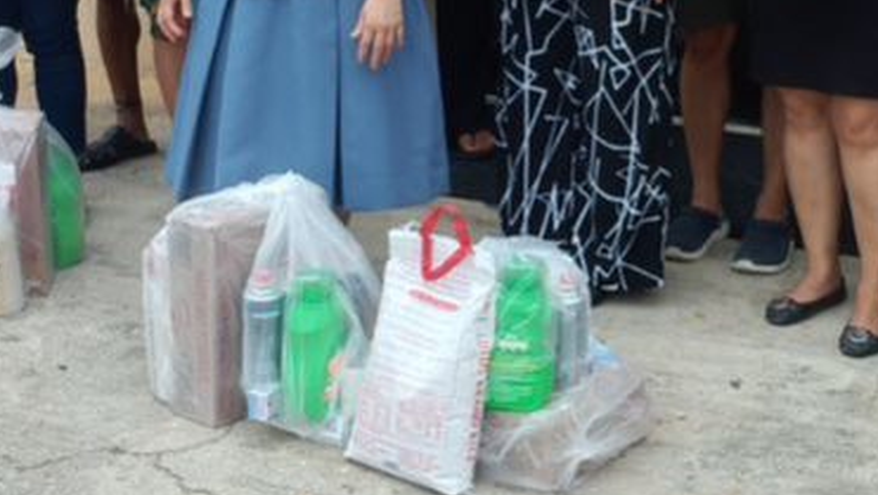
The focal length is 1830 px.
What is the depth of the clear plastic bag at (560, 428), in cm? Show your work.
Edge pixels: (481, 477), (634, 368)
Real span ≈ 36.6 cm
Span in pixels = sqrt((634 - 481)^2 + (477 - 368)^2) = 188 px
Depth = focal length * real span / span in pixels = 1830 * 36.6 / 188 = 356.3 cm
